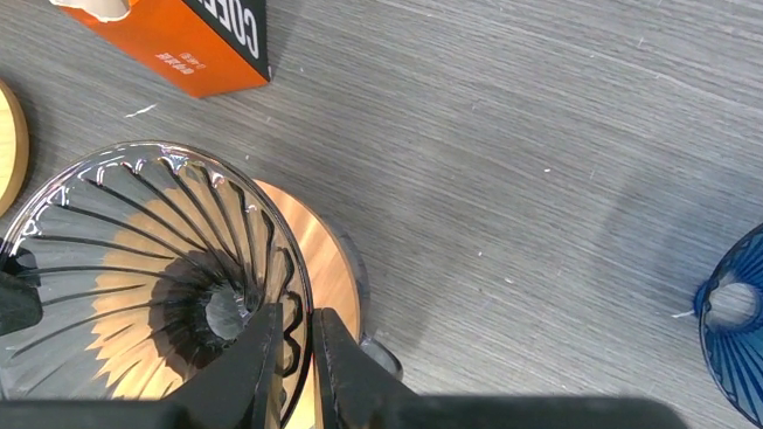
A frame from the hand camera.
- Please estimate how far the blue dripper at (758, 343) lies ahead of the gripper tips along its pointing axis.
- Around 3.8 cm forward.
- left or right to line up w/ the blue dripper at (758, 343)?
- I'd say right.
